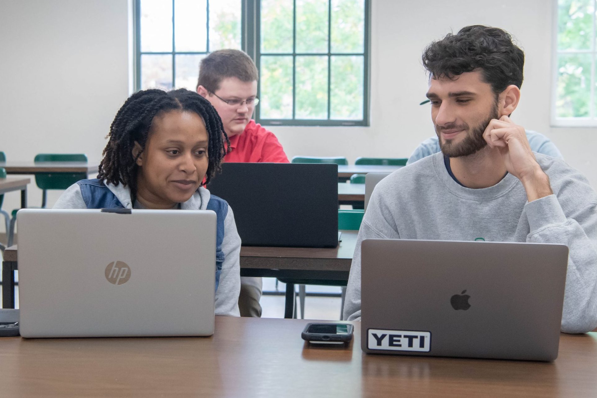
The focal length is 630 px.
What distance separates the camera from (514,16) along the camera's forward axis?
515 centimetres

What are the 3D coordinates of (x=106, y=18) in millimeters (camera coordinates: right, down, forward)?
(-1659, -1566, 5447)

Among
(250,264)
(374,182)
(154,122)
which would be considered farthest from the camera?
(374,182)

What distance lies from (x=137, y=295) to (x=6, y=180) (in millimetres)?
2593

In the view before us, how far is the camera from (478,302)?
88cm

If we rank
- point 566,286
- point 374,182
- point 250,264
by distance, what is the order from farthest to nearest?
point 374,182 → point 250,264 → point 566,286

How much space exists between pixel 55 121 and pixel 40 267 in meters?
5.00

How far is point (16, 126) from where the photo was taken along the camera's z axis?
18.4ft

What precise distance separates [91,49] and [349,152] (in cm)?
243

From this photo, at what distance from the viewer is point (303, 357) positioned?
3.11 ft

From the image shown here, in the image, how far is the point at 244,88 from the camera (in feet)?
7.60

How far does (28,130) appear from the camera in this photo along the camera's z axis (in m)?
5.60

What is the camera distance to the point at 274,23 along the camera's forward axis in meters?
5.45

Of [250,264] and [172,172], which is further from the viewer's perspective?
[250,264]

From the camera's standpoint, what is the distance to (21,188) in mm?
3318

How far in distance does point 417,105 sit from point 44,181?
302 centimetres

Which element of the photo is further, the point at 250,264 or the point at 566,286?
the point at 250,264

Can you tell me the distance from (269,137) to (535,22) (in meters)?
3.52

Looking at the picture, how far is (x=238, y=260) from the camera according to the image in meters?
1.40

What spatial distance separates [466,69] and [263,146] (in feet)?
4.01

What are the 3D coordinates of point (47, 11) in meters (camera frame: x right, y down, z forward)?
(-2.19, -1.64, 5.49)

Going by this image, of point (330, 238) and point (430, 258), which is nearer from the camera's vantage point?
point (430, 258)

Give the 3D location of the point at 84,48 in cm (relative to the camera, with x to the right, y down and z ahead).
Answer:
(-187, -132, 550)
